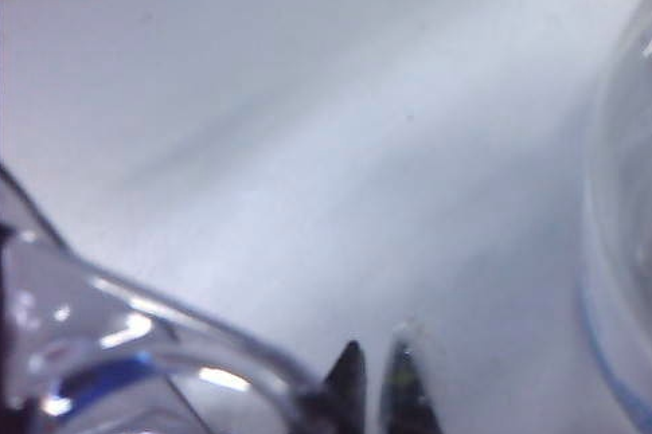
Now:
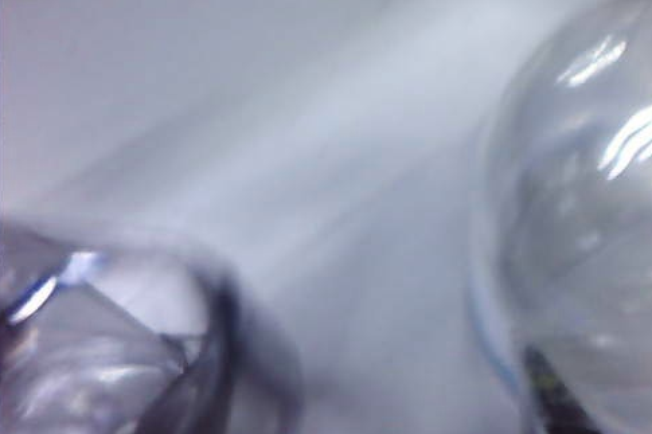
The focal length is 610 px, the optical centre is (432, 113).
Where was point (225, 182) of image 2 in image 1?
[304, 152]
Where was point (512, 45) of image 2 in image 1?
out of view
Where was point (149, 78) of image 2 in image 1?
[225, 42]
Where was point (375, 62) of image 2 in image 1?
[469, 16]
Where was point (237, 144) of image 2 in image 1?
[316, 110]
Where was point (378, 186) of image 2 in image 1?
[475, 156]
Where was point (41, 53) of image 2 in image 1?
[117, 19]
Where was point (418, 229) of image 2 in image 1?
[524, 206]
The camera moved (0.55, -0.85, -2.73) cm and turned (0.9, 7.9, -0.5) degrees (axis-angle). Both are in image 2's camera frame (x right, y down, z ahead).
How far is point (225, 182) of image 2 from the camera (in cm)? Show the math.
In image 1: (304, 152)
Lens distortion: small
With the camera's turn undone = (304, 152) rotated by (-0.9, -7.9, 0.5) degrees = (212, 162)
Parallax in y = 162 − 182 = -20 px
Pixels from centre = 162 − 113 = 49 px
Depth = (focal length × move down − pixels from centre × move ahead) / parallax = (610 × (-0.85) − 49 × (-2.73)) / (-20) = (-518.5 − (-133.77)) / (-20) = -384.73 / (-20) = 19.2 cm
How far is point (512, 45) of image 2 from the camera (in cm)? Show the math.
In image 1: out of view, so can't triangulate
Depth ≈ 21.1 cm
